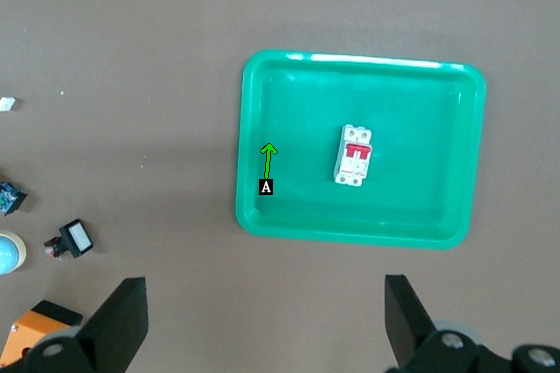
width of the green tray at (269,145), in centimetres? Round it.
33

